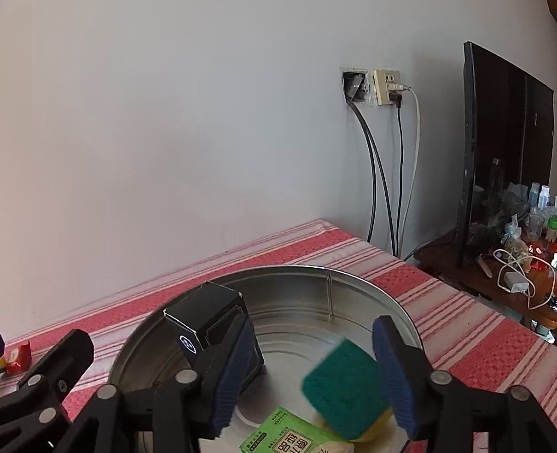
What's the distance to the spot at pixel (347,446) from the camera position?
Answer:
144 millimetres.
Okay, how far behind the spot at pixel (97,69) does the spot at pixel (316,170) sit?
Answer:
226 millimetres.
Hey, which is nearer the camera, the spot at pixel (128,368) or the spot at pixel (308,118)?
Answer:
The spot at pixel (128,368).
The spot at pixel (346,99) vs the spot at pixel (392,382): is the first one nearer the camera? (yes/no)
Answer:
No.
